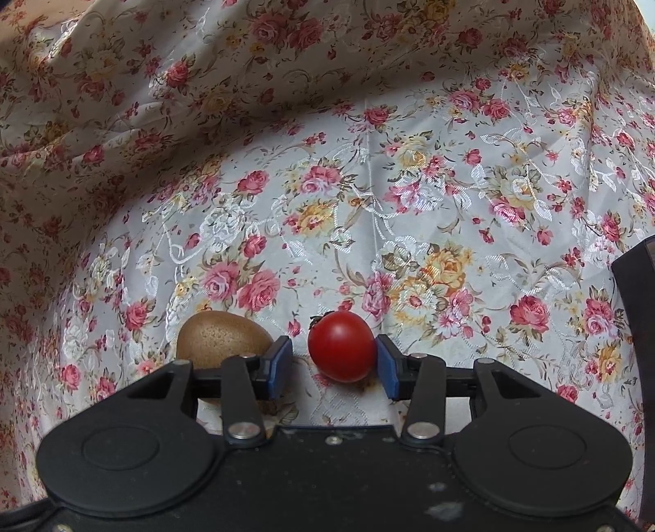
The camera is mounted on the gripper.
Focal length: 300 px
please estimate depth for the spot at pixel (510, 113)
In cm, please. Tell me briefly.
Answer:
About 21.0 centimeters from the camera.
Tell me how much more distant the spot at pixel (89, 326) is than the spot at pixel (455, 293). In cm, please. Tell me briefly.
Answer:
Around 4.0 centimeters, I think.
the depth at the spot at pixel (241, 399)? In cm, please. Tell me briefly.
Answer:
Estimated at 6.8 centimeters.
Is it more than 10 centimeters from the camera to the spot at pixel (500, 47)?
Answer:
yes
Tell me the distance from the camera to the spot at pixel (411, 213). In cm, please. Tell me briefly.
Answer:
It's 19.1 centimeters away.
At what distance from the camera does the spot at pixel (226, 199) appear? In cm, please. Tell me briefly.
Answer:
It's roughly 22.1 centimeters from the lens.
